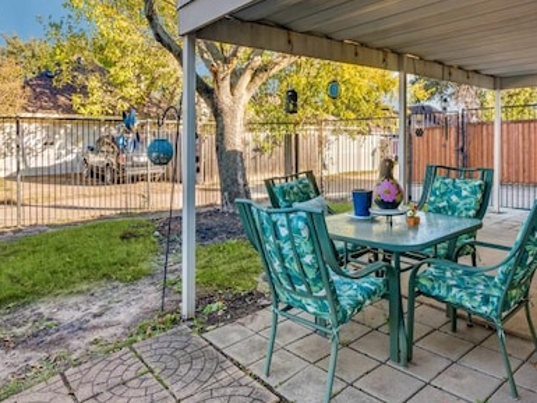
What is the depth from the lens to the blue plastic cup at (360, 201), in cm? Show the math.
Edge pixels: (362, 188), (362, 217)
True size across the line of sight ≈ 23.7 cm
Size in pixels = 217 − 188 = 29 px
Focal length ≈ 410 px
Depth = focal length × true size ÷ size in pixels = 410 × 23.7 ÷ 29 = 335.1 cm
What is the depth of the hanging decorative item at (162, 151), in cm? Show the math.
Edge pixels: (160, 138), (160, 165)
True size across the line of sight ≈ 24.9 cm
Size in pixels = 165 − 138 = 27 px
Depth = focal length × true size ÷ size in pixels = 410 × 24.9 ÷ 27 = 378.1 cm
